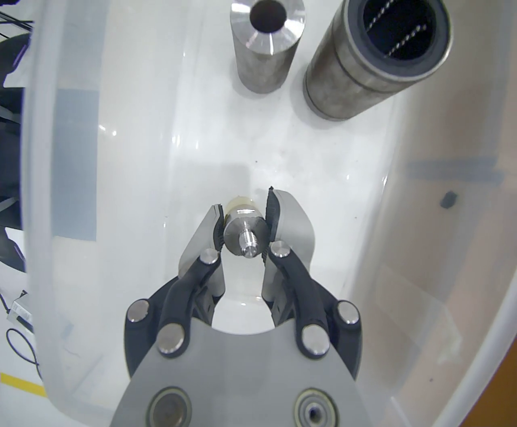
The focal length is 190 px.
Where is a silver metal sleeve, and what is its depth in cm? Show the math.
Pixel: (266, 28)
Edge pixels: (234, 46), (297, 46)
Size in pixels = 297 - 234 = 63 px
Actual size ≈ 3.3 cm
Distance from the camera = focal length × actual size / size in pixels = 190 × 3.3 / 63 = 10.0 cm
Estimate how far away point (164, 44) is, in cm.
13.4
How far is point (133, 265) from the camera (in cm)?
16.9
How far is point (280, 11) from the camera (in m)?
0.091
